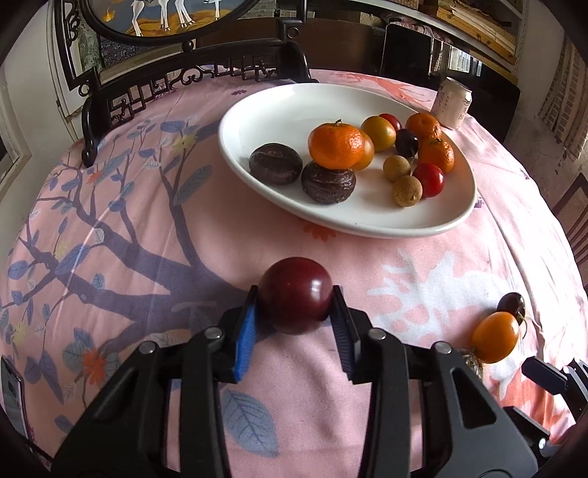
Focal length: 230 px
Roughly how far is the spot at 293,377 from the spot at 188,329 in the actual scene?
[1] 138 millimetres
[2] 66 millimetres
2
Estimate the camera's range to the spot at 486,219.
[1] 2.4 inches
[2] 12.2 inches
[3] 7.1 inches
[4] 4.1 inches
3
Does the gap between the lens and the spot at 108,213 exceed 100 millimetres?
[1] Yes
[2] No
1
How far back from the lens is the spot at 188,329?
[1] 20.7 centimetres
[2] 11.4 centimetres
2
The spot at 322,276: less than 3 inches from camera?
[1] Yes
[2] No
2
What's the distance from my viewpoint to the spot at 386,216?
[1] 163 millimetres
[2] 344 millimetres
1
